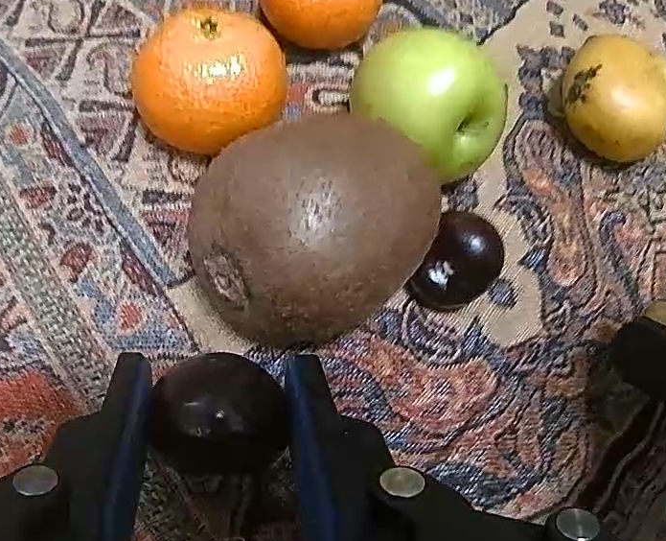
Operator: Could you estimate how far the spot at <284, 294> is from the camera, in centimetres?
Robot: 12.6 centimetres
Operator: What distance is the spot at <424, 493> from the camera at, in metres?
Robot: 0.080 metres
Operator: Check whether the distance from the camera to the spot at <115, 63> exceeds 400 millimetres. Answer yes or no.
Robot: no
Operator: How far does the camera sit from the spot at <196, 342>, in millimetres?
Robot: 151 millimetres
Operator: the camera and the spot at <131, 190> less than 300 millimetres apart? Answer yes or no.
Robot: yes
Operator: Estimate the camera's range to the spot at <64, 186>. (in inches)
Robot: 6.4 inches
